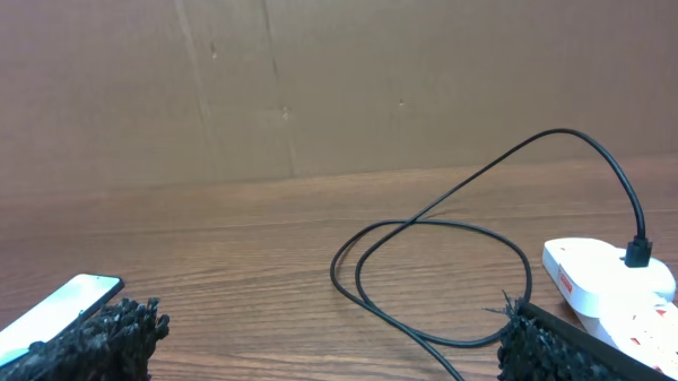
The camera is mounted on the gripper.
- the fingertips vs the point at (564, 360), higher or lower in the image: higher
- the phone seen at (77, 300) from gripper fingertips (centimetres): 42.4
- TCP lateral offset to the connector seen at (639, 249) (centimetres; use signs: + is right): 23.7
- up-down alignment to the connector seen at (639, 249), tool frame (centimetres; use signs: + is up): -9.1
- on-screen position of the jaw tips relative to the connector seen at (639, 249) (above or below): below
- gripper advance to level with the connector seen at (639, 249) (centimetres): 16.6
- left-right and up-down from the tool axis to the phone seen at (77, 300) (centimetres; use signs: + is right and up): -28.3, -20.8
